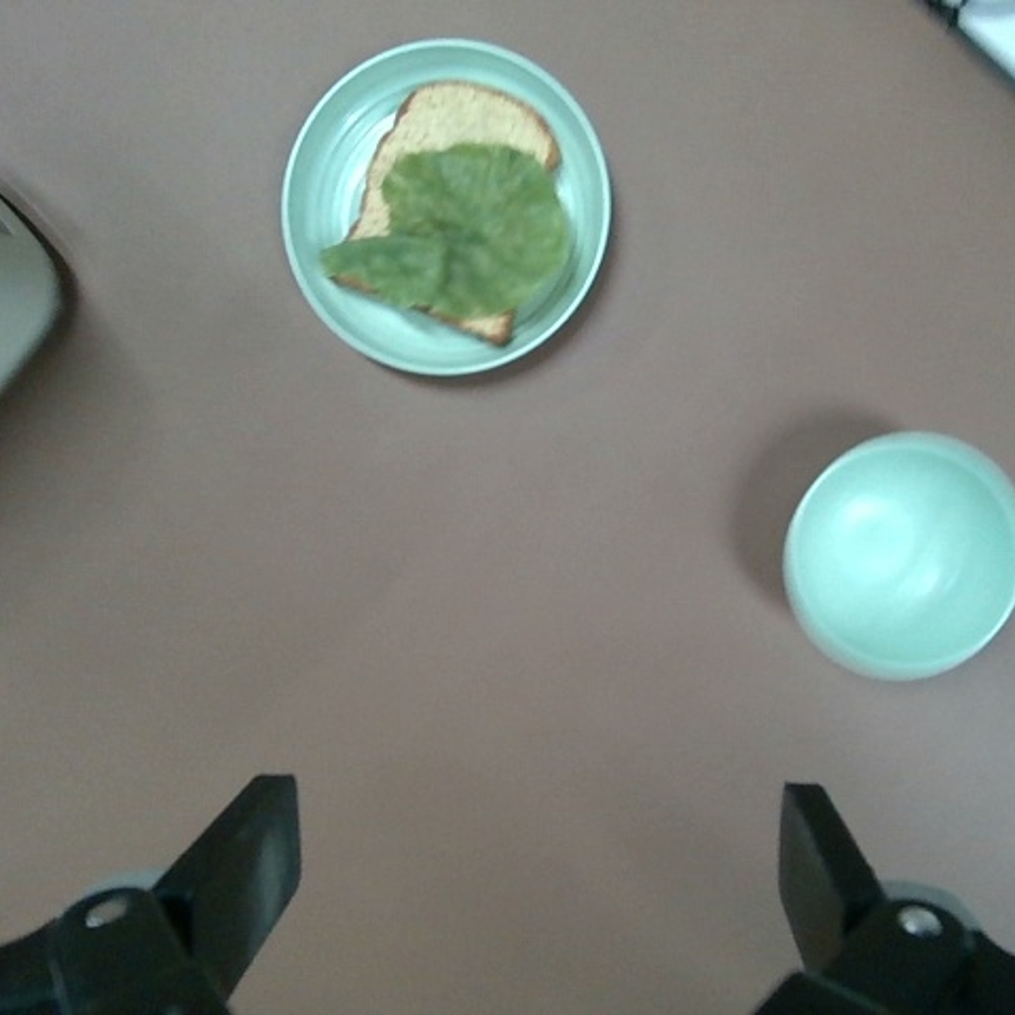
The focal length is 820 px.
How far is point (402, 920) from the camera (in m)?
0.538
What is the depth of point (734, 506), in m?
0.518
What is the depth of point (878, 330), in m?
0.510
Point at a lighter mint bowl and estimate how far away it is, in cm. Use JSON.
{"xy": [908, 550], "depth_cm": 50.6}
